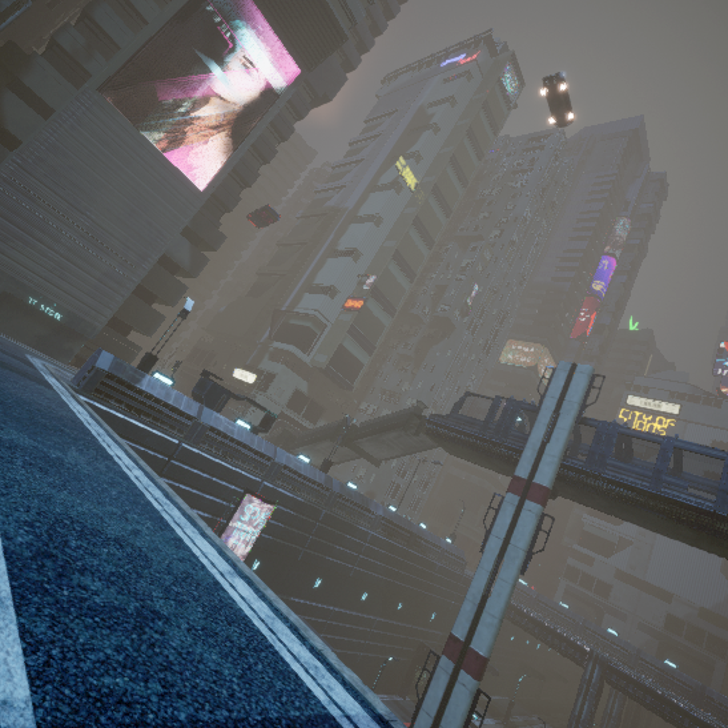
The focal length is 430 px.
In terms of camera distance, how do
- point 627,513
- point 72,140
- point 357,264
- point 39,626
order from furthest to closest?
1. point 357,264
2. point 72,140
3. point 627,513
4. point 39,626

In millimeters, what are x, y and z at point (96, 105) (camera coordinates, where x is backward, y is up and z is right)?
(-26949, 16288, -16770)

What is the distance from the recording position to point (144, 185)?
96.8 feet

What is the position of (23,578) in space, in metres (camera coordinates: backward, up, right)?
(-3.90, -1.85, -2.95)

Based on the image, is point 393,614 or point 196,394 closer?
point 196,394

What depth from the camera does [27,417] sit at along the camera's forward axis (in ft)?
31.5

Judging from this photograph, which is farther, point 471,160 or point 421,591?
point 471,160

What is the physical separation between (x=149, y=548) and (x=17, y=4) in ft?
120

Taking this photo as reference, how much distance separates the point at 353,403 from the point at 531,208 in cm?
4545

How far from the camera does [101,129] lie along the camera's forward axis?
2735 cm

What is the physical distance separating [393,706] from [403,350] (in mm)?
44597

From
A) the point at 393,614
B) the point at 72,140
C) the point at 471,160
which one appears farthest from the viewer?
the point at 471,160

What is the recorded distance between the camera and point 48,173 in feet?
85.4

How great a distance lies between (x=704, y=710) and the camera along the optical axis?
1807 inches

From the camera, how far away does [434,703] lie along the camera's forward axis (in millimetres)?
21606

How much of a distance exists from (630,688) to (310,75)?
204 ft

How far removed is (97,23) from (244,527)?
1359 inches

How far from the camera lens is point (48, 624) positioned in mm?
3490

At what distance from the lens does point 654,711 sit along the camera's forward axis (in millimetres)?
35771

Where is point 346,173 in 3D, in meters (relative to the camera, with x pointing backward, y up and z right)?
(-69.92, 31.78, -2.77)

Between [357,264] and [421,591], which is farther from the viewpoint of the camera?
[357,264]

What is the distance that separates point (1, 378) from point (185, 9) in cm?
4716

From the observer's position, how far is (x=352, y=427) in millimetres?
36146
